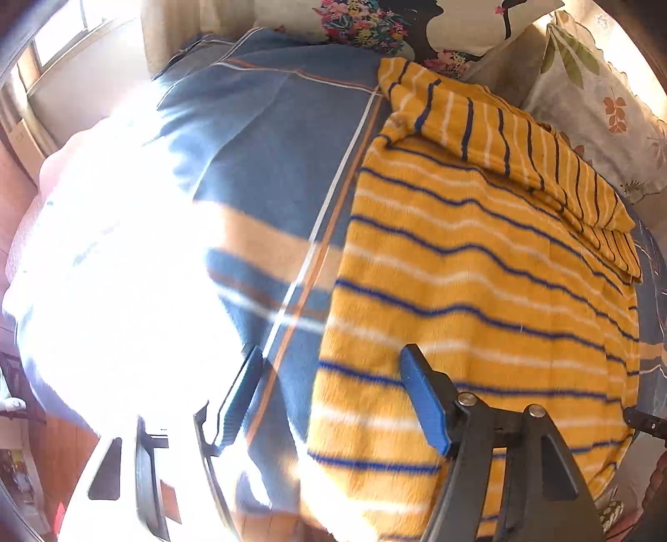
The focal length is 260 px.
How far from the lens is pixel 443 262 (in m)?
0.14

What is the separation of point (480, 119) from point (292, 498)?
315 millimetres

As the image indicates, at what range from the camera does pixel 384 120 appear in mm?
192

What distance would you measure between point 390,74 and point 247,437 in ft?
1.13

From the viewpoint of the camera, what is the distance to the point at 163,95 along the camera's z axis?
0.20 m

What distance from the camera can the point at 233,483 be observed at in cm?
8.8

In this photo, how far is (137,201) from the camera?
0.472 feet

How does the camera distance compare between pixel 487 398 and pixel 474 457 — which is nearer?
pixel 474 457

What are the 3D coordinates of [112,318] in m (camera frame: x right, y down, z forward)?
(-0.134, 0.024, 0.113)

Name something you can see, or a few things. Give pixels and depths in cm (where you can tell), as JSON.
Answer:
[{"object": "narrow band", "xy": [521, 138]}, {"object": "blue striped bedspread", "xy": [271, 146], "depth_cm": 16.7}, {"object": "yellow garment", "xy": [480, 292], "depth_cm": 12.8}]

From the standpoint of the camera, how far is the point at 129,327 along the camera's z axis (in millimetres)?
113

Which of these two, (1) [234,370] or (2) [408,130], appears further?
(2) [408,130]

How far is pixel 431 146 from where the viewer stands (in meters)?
0.18

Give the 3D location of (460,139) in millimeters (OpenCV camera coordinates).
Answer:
(107, -117, 170)

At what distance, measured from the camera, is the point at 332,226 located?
0.15 meters

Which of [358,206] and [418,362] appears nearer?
[418,362]

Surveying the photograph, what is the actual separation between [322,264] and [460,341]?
8.3 cm

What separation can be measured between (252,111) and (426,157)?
0.15m
